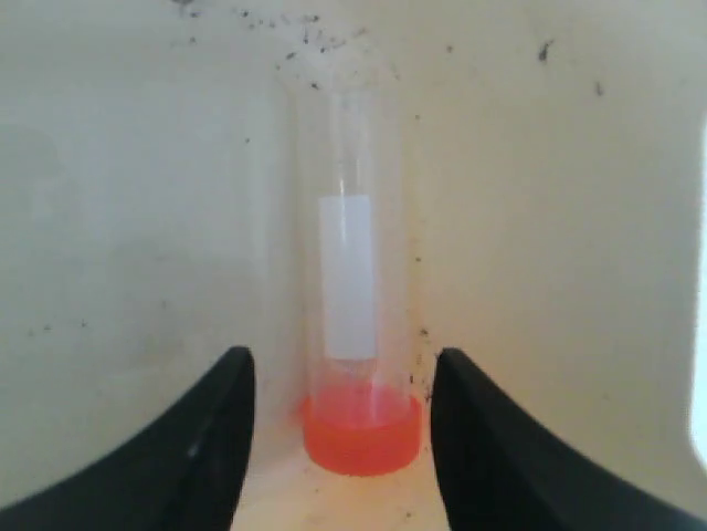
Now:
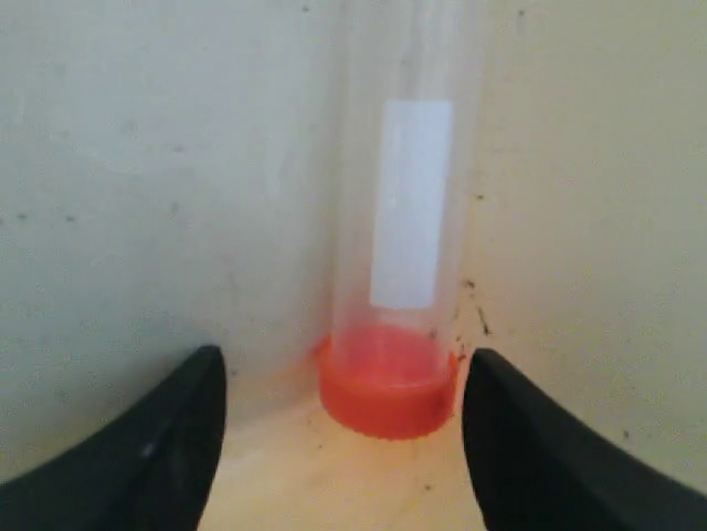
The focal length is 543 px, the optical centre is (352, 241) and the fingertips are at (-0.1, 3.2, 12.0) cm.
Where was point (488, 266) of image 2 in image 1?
[435, 313]
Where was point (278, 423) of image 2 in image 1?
[277, 469]
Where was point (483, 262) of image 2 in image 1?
[430, 311]
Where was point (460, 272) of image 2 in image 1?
[411, 323]
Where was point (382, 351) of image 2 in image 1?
[357, 397]
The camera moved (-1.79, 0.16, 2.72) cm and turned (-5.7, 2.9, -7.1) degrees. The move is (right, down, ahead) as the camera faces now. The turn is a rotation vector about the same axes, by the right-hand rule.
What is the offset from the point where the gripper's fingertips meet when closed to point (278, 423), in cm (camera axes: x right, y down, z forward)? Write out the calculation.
In image 1: (277, 469)
Lens distortion: small
Without the rotation = (277, 469) rotated by (5.7, -2.9, 7.1) degrees = (228, 397)
Shift in x = 228 - 278 = -50 px
Pixels from centre = 228 - 352 = -124 px
Depth = (focal length * move right - pixels from centre * move ahead) / shift = (543 * (-1.79) - (-124) * 2.72) / (-50) = (-971.97 - (-337.28)) / (-50) = -634.69 / (-50) = 12.7 cm
Right of the camera = (x - centre x) * depth / focal length = (278 - 352) * 12.7 / 543 = -1.7 cm
Down from the camera = (y - centre y) * depth / focal length = (423 - 241) * 12.7 / 543 = 4.3 cm
From the fingertips = (right, down, depth) - fingertips = (-1.7, 4.3, 12.7) - (-0.1, 3.2, 12.0) = (-1.6, 1.1, 0.7) cm
Would the fingertips close on that exact spot? maybe
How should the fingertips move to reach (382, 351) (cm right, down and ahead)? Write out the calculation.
In image 1: (357, 397)
Lens distortion: small
Without the rotation = (357, 397) rotated by (5.7, -2.9, 7.1) degrees = (314, 338)
Shift in x = 314 - 382 = -68 px
Pixels from centre = 314 - 352 = -38 px
Depth = (focal length * move right - pixels from centre * move ahead) / shift = (543 * (-1.79) - (-38) * 2.72) / (-68) = (-971.97 - (-103.36)) / (-68) = -868.61 / (-68) = 12.8 cm
Right of the camera = (x - centre x) * depth / focal length = (382 - 352) * 12.8 / 543 = 0.7 cm
Down from the camera = (y - centre y) * depth / focal length = (351 - 241) * 12.8 / 543 = 2.6 cm
From the fingertips = (right, down, depth) - fingertips = (0.7, 2.6, 12.8) - (-0.1, 3.2, 12.0) = (0.8, -0.6, 0.8) cm
Would the fingertips close on that exact spot? maybe
